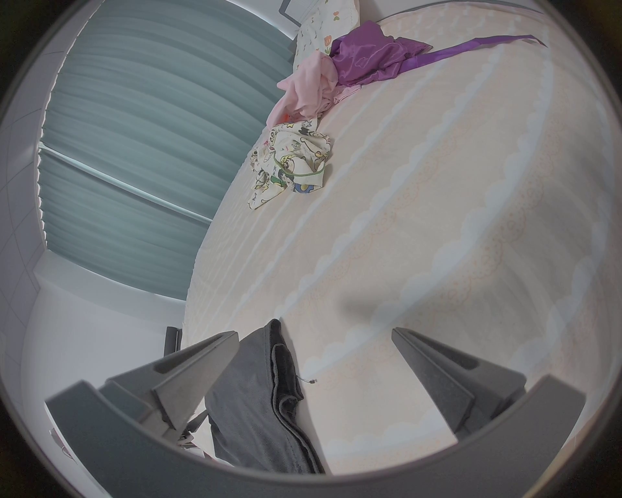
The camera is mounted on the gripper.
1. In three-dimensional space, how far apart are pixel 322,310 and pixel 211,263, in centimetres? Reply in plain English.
Roughly 67 cm.
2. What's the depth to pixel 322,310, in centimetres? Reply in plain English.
Roughly 15 cm from the viewpoint.
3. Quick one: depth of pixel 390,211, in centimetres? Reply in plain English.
Roughly 13 cm.
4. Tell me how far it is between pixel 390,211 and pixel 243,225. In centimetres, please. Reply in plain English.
It comes to 40 cm.
